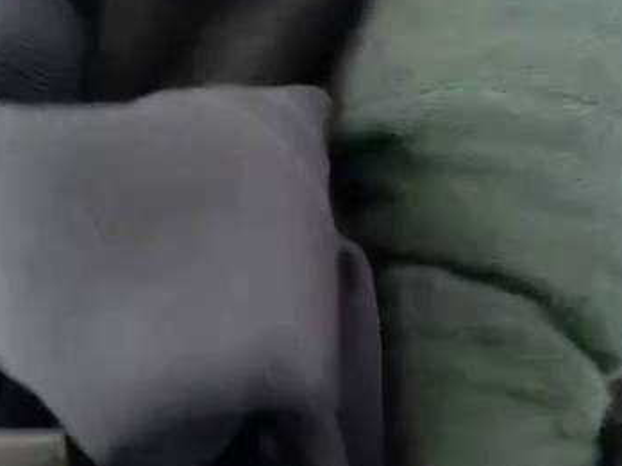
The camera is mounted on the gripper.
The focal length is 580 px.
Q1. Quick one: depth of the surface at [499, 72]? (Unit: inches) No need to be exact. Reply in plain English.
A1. The depth is 3 inches.

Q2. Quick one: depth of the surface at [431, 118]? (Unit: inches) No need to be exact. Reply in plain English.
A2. The depth is 3 inches.

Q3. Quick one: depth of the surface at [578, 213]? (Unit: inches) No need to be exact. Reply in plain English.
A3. The depth is 3 inches.

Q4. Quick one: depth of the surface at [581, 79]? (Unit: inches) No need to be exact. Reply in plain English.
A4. The depth is 3 inches.

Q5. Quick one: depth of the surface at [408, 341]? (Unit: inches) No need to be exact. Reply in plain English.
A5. The depth is 3 inches.

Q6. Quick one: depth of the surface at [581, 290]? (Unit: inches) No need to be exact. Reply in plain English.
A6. The depth is 3 inches.

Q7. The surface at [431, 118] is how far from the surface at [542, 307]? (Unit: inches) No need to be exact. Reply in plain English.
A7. That's roughly 1 inch.

